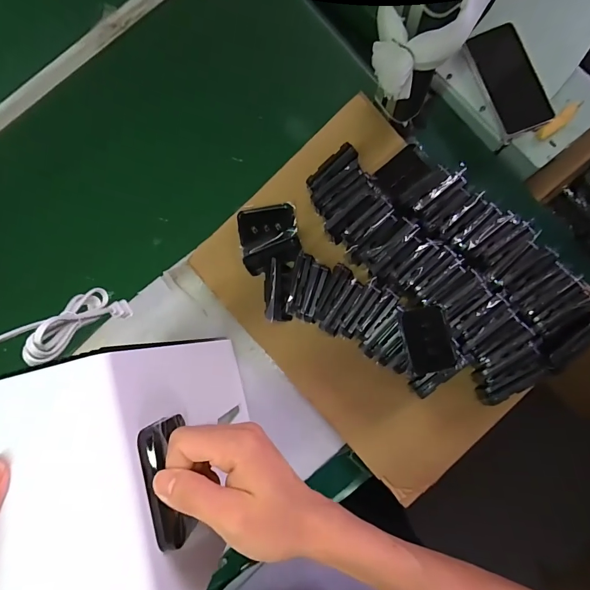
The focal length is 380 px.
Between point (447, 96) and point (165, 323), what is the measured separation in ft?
1.852

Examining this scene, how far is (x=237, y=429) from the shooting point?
268 mm

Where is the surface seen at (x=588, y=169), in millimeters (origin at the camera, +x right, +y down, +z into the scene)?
(567, -242, 724)

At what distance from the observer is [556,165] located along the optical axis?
658 mm

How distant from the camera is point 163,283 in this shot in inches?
23.62

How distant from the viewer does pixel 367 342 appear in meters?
0.514

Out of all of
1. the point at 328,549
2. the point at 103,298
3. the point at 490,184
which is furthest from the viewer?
the point at 490,184

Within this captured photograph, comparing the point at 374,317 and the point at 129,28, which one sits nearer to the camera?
the point at 374,317

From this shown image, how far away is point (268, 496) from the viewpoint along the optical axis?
0.243 meters

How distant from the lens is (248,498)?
0.241 meters

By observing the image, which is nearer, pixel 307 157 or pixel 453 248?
pixel 453 248

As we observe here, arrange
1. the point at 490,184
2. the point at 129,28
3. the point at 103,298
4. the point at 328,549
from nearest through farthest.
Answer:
the point at 328,549
the point at 103,298
the point at 490,184
the point at 129,28

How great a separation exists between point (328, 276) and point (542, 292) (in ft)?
0.918

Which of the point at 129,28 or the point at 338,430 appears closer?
the point at 338,430

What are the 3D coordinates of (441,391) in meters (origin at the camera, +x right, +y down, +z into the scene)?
(0.214, 0.141, 0.547)

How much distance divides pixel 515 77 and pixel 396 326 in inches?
15.84

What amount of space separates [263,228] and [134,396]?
358mm

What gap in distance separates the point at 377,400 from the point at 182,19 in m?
0.713

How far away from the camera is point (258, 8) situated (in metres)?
0.655

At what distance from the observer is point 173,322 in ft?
1.960

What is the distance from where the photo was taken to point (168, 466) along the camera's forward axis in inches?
10.18

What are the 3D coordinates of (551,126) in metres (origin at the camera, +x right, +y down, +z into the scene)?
(0.378, -0.248, 0.552)

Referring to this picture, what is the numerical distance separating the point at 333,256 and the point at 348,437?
0.904 ft
